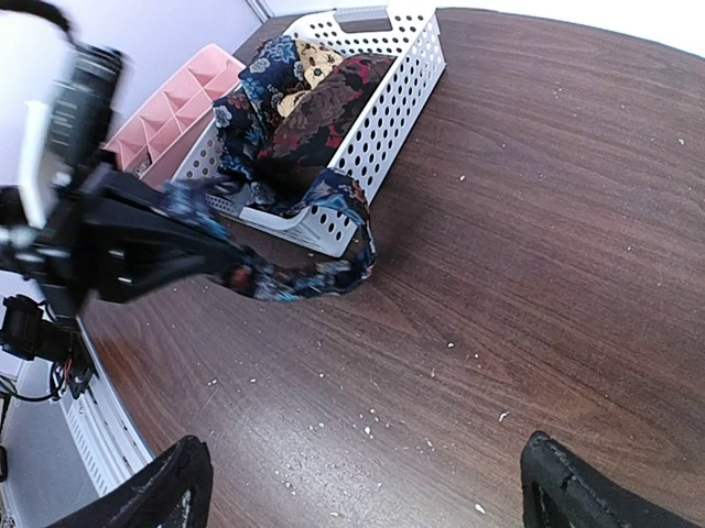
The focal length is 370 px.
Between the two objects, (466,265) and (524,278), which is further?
(466,265)

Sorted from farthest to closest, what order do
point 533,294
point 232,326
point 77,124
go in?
point 232,326, point 533,294, point 77,124

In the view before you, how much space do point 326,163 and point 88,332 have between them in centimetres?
48.0

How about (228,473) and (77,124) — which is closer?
(77,124)

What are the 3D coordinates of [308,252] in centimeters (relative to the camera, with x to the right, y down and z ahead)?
(-4.7, -0.9, 36.0)

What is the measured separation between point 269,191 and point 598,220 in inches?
11.09

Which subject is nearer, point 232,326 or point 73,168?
point 73,168

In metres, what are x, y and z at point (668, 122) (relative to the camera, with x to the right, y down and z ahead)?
(0.301, -0.135, 0.258)

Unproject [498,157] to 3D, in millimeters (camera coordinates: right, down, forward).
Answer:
(129, -96, 319)

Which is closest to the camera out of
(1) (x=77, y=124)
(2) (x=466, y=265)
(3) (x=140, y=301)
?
(1) (x=77, y=124)

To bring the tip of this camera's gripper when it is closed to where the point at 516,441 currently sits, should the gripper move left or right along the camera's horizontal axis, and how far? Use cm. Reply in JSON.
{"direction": "right", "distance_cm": 10.7}

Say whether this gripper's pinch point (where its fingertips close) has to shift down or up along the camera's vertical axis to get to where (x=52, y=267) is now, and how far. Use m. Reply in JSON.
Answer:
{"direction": "up", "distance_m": 0.051}

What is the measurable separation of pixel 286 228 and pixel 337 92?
139 millimetres

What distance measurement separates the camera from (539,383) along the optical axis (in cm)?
23.2

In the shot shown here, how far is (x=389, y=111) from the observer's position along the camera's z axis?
324mm

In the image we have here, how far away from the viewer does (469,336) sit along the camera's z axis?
267mm

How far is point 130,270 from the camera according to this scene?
7.27 inches

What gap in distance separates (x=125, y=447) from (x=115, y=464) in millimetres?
34

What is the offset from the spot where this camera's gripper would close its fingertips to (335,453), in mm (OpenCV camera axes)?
(-19, 97, 176)

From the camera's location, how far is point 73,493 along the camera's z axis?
1.179ft

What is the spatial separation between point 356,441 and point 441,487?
75 mm

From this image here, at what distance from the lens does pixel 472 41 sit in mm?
402

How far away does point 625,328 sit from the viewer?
219 mm

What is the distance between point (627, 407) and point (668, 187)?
187mm

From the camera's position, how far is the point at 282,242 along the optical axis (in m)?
0.380

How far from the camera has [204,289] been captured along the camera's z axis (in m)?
0.401

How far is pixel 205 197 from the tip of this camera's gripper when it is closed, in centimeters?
16.4
